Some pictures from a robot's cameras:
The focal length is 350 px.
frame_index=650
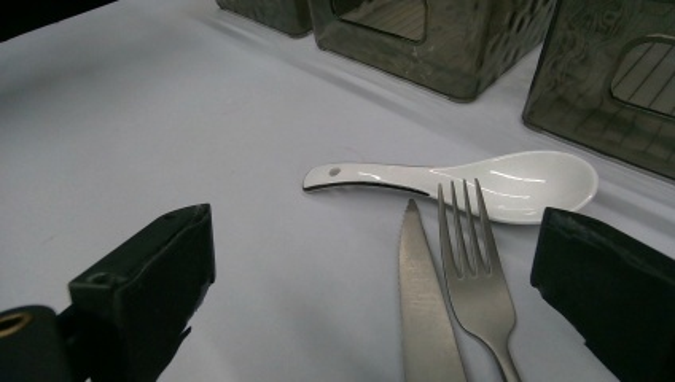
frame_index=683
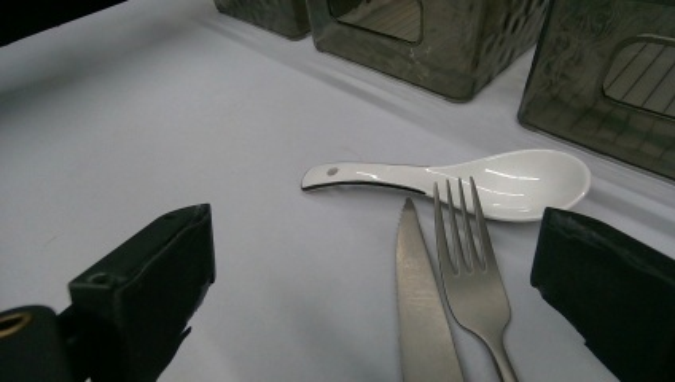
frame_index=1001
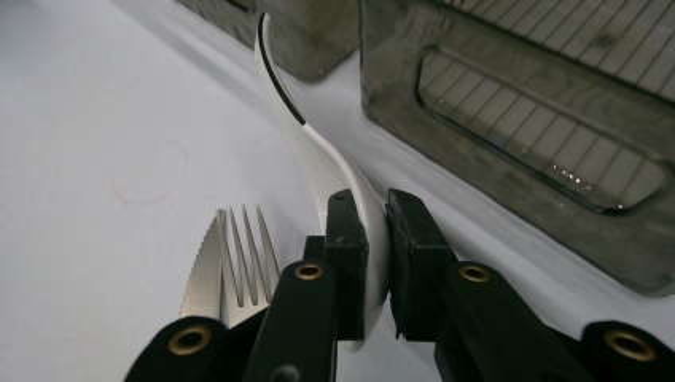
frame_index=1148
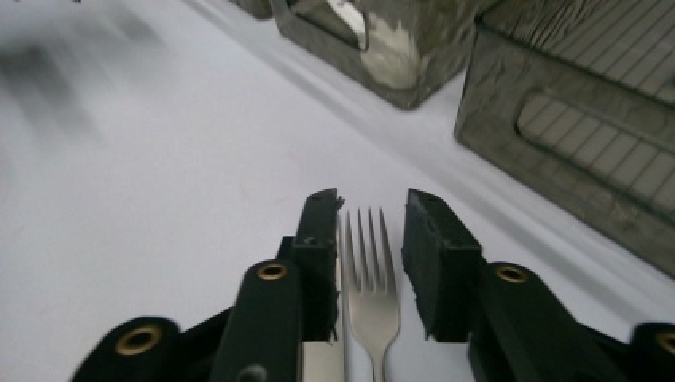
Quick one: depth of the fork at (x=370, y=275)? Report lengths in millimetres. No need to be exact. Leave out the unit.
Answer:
171
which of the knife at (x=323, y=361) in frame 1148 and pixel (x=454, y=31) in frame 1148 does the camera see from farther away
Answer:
pixel (x=454, y=31) in frame 1148
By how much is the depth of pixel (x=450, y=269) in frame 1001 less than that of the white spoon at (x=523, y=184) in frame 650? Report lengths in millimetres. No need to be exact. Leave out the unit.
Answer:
91
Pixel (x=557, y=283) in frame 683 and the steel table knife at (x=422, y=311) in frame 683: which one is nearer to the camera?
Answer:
pixel (x=557, y=283) in frame 683
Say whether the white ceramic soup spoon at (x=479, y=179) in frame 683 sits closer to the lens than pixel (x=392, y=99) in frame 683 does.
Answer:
yes
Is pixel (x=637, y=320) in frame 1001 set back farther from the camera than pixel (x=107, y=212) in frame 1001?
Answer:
no
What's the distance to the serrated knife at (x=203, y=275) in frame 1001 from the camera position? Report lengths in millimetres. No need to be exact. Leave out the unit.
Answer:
147
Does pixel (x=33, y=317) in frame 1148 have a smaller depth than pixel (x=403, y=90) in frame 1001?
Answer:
no
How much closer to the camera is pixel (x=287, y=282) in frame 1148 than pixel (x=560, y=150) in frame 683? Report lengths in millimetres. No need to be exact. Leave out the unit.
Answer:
114
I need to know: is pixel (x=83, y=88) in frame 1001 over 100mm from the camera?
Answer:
yes
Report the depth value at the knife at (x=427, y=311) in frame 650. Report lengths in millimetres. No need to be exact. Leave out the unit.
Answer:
137
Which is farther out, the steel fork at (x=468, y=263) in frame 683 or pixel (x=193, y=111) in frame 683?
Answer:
pixel (x=193, y=111) in frame 683
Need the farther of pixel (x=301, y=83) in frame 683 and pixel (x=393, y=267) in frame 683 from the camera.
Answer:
pixel (x=301, y=83) in frame 683
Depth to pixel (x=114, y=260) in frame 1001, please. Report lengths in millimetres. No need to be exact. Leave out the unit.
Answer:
156
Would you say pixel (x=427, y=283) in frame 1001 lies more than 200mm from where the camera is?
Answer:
no
